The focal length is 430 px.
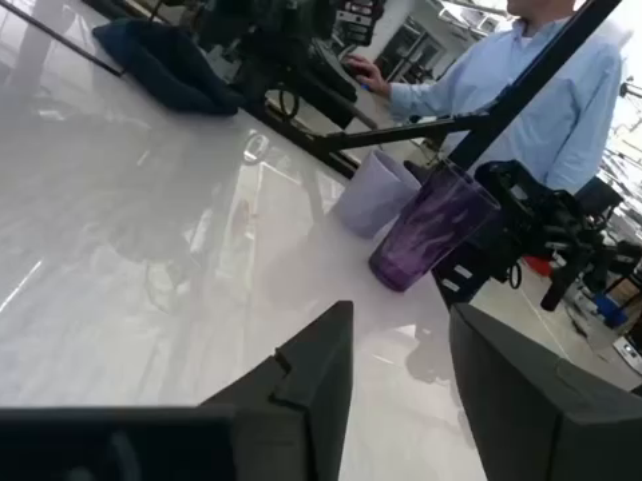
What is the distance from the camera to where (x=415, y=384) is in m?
0.355

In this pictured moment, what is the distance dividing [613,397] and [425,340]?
1.241 ft

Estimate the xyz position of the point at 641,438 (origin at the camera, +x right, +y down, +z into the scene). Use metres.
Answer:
(0.033, 0.020, 0.041)

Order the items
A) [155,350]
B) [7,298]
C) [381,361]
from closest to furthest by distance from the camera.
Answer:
[7,298]
[155,350]
[381,361]

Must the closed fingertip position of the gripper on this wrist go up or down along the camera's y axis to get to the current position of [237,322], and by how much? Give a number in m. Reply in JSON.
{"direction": "down", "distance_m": 0.033}

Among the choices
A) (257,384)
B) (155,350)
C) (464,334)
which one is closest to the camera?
(257,384)

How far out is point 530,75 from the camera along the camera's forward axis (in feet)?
2.220

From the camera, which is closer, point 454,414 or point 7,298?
point 7,298

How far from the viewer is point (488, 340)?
0.260 ft

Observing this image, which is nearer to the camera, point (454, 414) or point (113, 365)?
point (113, 365)

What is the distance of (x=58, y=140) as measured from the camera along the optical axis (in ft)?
1.018

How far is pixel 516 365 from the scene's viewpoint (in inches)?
2.67

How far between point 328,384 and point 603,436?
39 millimetres

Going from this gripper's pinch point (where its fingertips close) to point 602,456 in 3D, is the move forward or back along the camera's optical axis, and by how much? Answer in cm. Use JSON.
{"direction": "back", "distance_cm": 6.1}

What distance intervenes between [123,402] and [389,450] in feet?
0.567

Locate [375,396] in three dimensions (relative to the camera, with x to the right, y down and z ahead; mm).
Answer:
(40, 115, 315)

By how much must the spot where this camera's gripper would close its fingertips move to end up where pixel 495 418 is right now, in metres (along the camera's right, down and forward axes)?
(0.010, 0.012, -0.032)

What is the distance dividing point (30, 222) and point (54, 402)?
107mm

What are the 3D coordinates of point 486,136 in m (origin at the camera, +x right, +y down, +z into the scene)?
(0.293, -0.183, 0.740)

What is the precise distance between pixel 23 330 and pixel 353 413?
19.3cm

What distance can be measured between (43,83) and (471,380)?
0.384 m

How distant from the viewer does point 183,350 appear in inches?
9.76

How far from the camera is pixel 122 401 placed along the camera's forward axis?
0.207 m

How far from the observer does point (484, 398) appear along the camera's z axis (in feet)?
0.263

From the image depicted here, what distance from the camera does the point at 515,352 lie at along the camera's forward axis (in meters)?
0.073

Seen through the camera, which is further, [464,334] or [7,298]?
[7,298]

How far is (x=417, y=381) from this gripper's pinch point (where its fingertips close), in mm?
277
